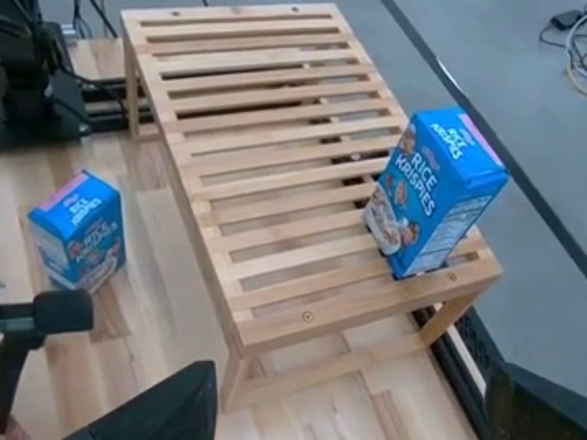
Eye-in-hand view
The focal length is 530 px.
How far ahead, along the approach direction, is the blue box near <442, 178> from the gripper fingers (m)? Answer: Roughly 0.288 m
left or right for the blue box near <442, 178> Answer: Right
